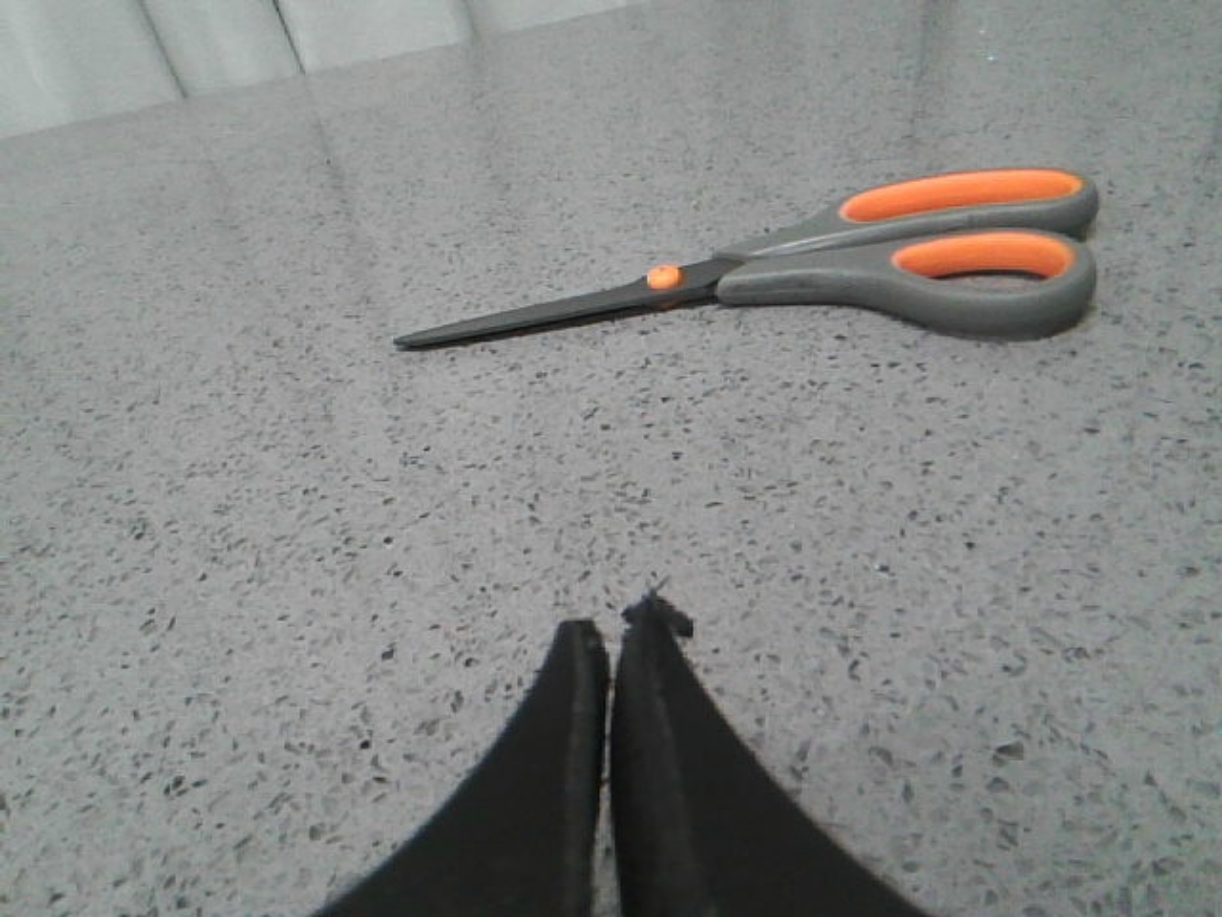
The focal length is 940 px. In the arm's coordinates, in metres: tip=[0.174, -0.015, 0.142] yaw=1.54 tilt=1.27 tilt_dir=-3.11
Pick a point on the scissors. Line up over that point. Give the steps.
Scissors: pixel (884, 249)
Spot straight below the gripper: (654, 857)
Gap right in the picture ≈ 0.070 m
Gap up in the picture ≈ 0.161 m
Picture right, in the arm's axes = (cos(yaw), sin(yaw)) = (cos(1.54), sin(1.54)) = (0.031, 1.000)
Picture up, in the arm's axes = (-sin(yaw), cos(yaw)) = (-1.000, 0.031)
Move = gap right * picture right + gap up * picture up = 0.070 * (0.031, 1.000) + 0.161 * (-1.000, 0.031) = (-0.159, 0.075) m
Target = tip + move = (0.174, -0.015) + (-0.159, 0.075) = (0.015, 0.060) m
Distance to move = sqrt((-0.159)^2 + 0.075^2) = 0.176 m
Lined up already (within 0.02 m)? 0.176 >= 0.02, so no
